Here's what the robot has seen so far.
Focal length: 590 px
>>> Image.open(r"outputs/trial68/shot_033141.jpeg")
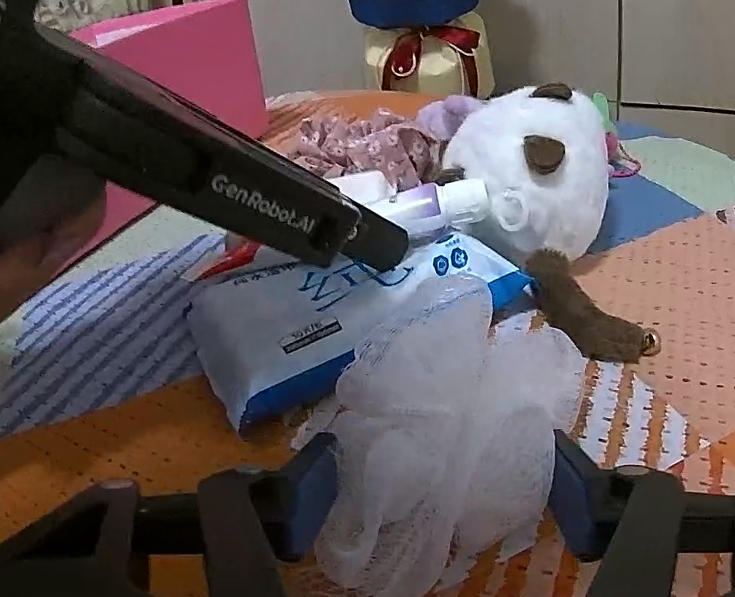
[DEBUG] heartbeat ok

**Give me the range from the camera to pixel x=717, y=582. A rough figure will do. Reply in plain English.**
The depth of pixel x=717, y=582 is 124 mm.

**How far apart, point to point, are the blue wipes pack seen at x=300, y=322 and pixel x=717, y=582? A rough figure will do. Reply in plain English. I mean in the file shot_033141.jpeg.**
From the blue wipes pack seen at x=300, y=322 to pixel x=717, y=582 it is 156 mm.

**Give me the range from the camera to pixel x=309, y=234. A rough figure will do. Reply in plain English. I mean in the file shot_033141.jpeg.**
The photo places pixel x=309, y=234 at a depth of 161 mm.

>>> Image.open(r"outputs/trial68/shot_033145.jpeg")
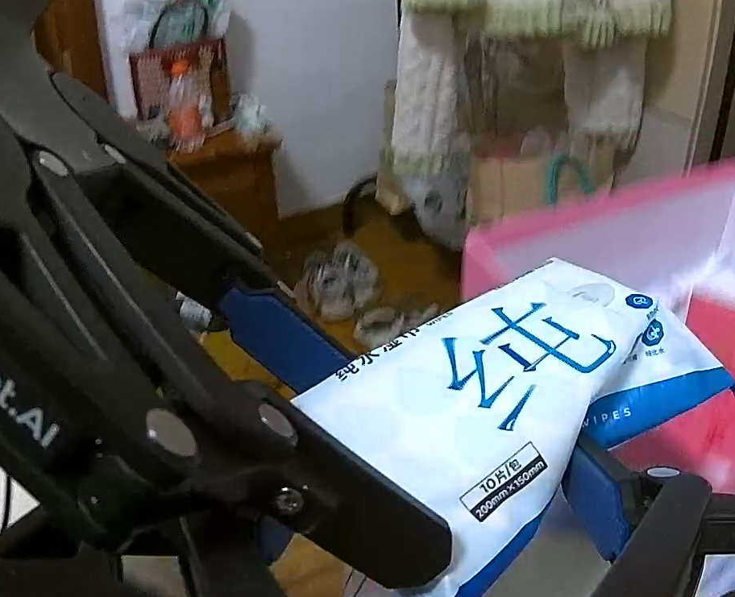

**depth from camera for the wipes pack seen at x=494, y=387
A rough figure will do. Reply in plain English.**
The camera is separated from the wipes pack seen at x=494, y=387 by 137 mm.

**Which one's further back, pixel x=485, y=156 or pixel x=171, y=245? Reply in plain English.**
Of pixel x=485, y=156 and pixel x=171, y=245, the one farther from the camera is pixel x=485, y=156.

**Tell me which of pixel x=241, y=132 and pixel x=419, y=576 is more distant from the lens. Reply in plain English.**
Given pixel x=241, y=132 and pixel x=419, y=576, the farther one from the lens is pixel x=241, y=132.

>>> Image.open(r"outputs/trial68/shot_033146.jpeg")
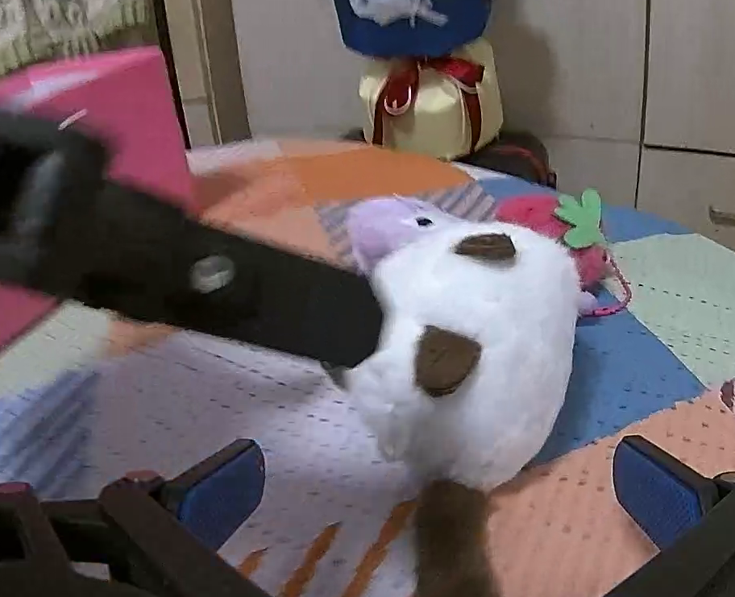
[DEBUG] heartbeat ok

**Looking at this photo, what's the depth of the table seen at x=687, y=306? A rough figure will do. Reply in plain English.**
Relative to the camera, the table seen at x=687, y=306 sits at a depth of 262 mm.

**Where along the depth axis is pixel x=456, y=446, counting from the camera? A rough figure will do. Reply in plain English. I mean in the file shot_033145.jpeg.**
From the lens, pixel x=456, y=446 is about 126 mm away.

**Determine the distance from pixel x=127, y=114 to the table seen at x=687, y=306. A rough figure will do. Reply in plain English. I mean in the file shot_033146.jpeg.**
Measured point to point, pixel x=127, y=114 and the table seen at x=687, y=306 are 323 mm apart.

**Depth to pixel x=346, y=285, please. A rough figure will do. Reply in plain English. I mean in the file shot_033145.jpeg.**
Measured from the camera, pixel x=346, y=285 is 1548 mm away.

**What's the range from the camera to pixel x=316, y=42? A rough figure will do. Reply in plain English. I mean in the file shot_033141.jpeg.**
Measured from the camera, pixel x=316, y=42 is 1051 mm away.

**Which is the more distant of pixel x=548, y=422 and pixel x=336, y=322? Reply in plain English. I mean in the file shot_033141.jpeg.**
Of pixel x=548, y=422 and pixel x=336, y=322, the one with the larger depth is pixel x=336, y=322.

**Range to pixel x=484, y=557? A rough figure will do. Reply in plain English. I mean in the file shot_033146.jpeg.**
The depth of pixel x=484, y=557 is 155 mm.

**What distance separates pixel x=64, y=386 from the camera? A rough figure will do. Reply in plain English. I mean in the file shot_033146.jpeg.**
The scene depth at pixel x=64, y=386 is 252 mm.

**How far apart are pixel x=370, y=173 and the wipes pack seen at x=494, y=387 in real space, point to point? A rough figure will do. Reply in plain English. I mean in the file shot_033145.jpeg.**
A string stretched from pixel x=370, y=173 to the wipes pack seen at x=494, y=387 would measure 1699 mm.

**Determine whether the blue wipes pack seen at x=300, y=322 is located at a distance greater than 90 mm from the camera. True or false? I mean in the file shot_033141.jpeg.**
True

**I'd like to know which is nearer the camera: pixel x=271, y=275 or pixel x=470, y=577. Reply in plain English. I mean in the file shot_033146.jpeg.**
In the depth comparison of pixel x=271, y=275 and pixel x=470, y=577, the closer one is pixel x=271, y=275.

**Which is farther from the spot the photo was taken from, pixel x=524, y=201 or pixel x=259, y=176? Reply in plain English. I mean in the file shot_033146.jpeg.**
Comparing pixel x=259, y=176 and pixel x=524, y=201, the more distant object is pixel x=259, y=176.

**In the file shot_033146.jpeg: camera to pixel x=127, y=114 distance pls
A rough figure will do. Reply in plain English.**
The depth of pixel x=127, y=114 is 323 mm.

